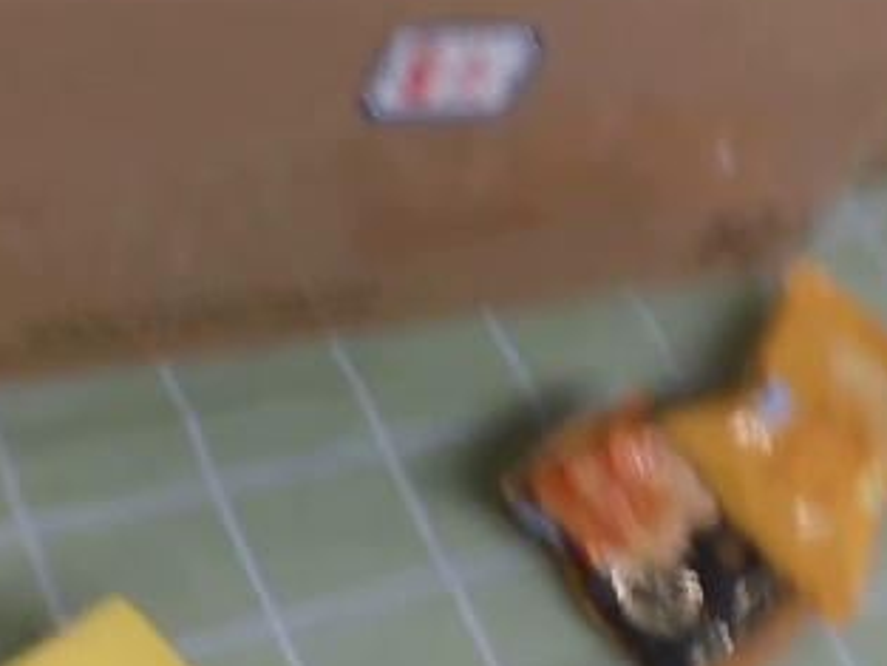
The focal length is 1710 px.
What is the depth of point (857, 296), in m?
0.542
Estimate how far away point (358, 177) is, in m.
0.390
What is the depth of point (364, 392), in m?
0.462
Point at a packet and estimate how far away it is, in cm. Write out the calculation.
Location: (707, 525)
Endpoints: (699, 400), (858, 603)
Apparent span = sqrt((858 - 699)^2 + (603 - 400)^2) = 258 px
Actual span: about 6.9 cm
Distance = focal length * actual span / apparent span = 1710 * 6.9 / 258 = 45.7 cm
